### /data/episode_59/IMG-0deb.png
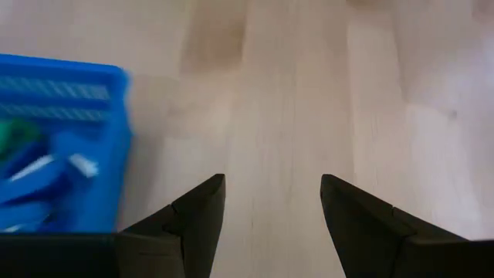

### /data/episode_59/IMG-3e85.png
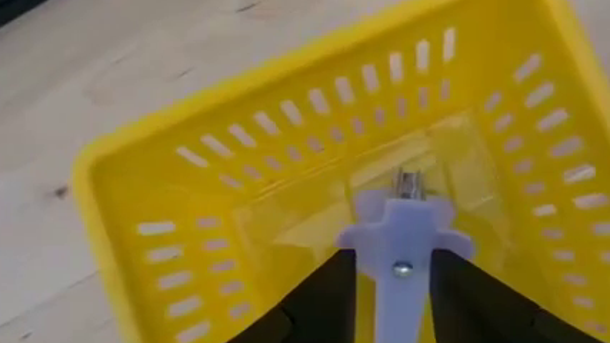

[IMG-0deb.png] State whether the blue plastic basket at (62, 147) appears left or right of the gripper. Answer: left
